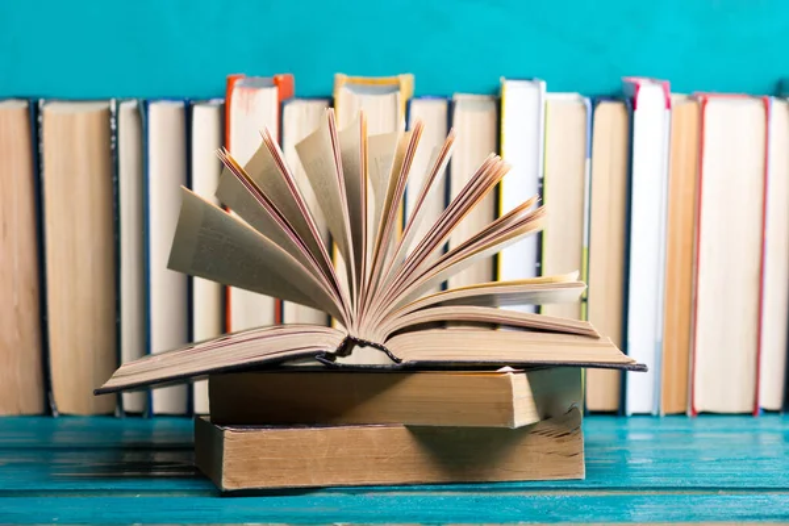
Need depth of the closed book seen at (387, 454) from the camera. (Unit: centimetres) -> about 83.7 cm
